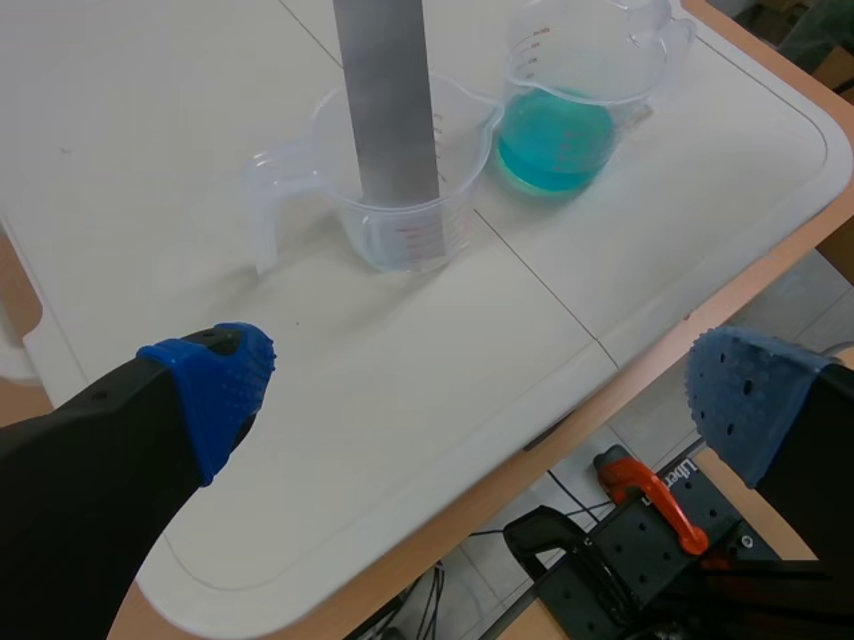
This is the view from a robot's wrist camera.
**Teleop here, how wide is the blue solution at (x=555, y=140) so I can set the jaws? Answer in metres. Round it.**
0.07

